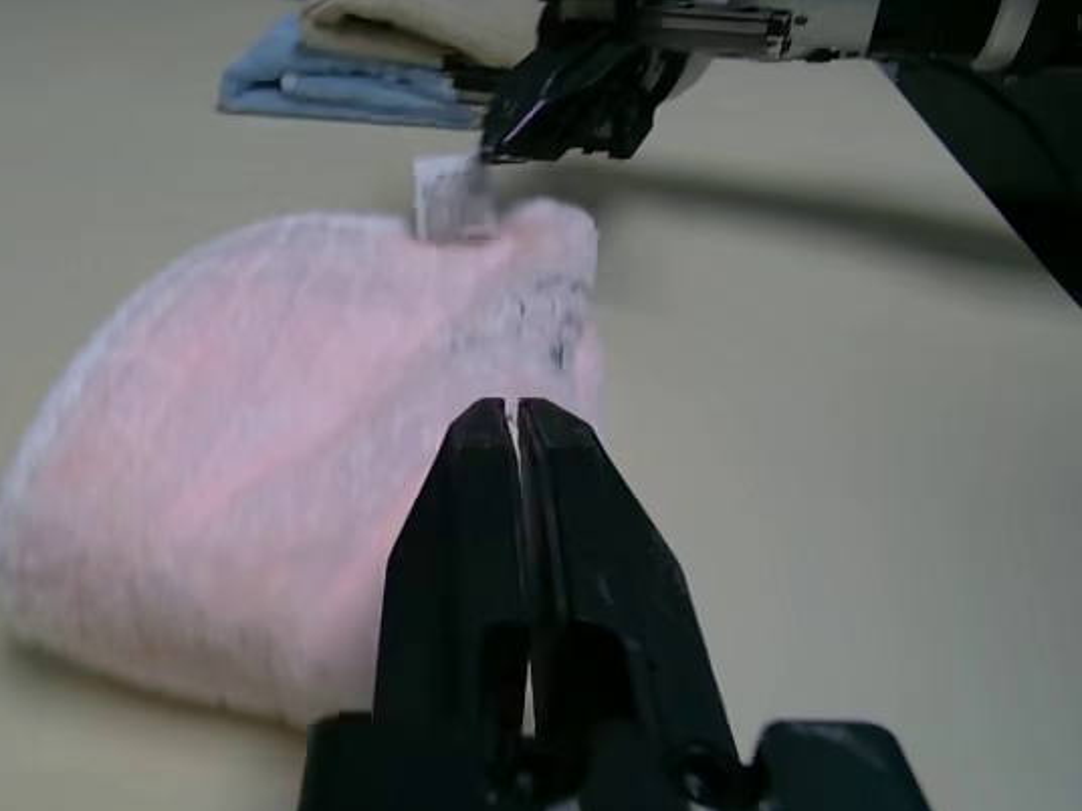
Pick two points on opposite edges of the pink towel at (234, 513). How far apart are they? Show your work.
True size ~ 14.6 cm
Endpoints: (109, 673), (447, 246)
Size in pixels = sqrt((447 - 109)**2 + (673 - 246)**2) = 545 px
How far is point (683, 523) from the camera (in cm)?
22.2
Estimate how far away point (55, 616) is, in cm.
15.1
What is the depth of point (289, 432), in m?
0.15
